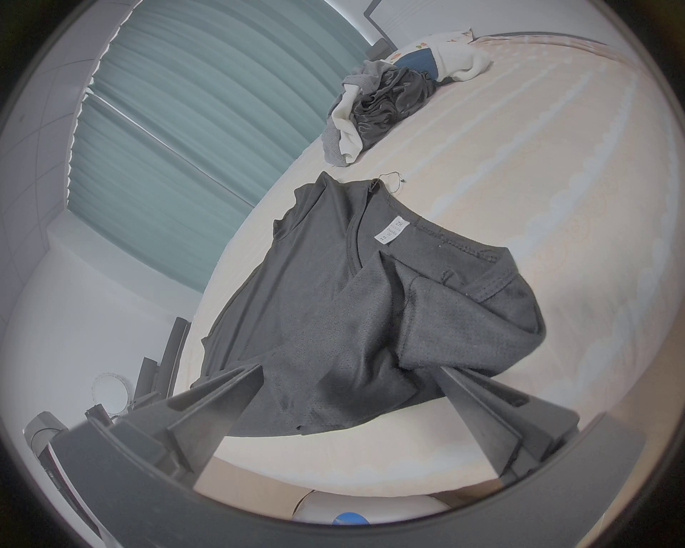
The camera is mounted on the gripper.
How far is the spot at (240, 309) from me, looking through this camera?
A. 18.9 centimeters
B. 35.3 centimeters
B
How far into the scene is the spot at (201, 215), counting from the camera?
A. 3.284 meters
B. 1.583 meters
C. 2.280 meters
B
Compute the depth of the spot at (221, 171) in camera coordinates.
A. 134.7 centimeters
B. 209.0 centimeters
A
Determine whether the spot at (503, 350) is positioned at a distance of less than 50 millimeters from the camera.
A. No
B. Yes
A
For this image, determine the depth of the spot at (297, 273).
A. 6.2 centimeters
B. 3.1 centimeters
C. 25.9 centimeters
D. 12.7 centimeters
C
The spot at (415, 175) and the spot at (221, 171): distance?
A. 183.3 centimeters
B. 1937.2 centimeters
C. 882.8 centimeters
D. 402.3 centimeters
A
